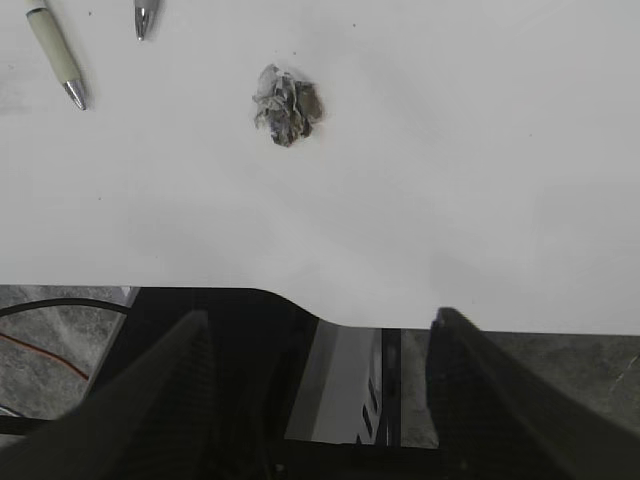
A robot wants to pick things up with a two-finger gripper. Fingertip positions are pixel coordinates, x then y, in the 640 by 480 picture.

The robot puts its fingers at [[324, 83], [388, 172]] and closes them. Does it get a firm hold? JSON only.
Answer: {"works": false, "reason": "misses"}

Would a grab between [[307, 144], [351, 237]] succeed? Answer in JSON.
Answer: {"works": false, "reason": "misses"}

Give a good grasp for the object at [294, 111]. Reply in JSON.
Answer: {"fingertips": [[259, 60], [319, 144]]}

